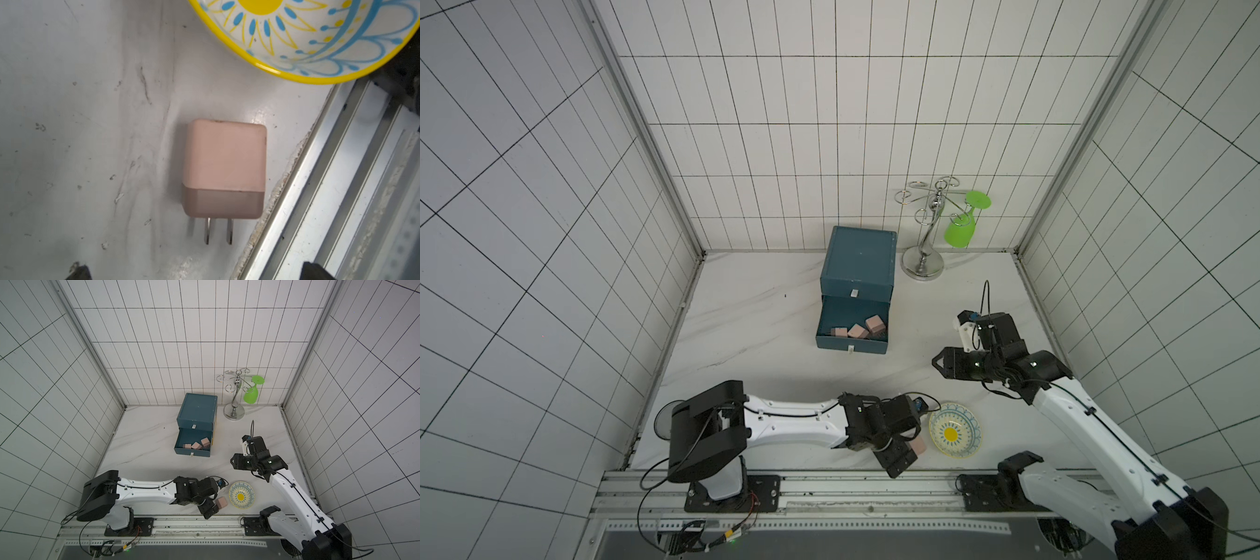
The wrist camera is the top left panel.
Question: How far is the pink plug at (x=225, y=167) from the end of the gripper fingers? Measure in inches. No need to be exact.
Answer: 2 in.

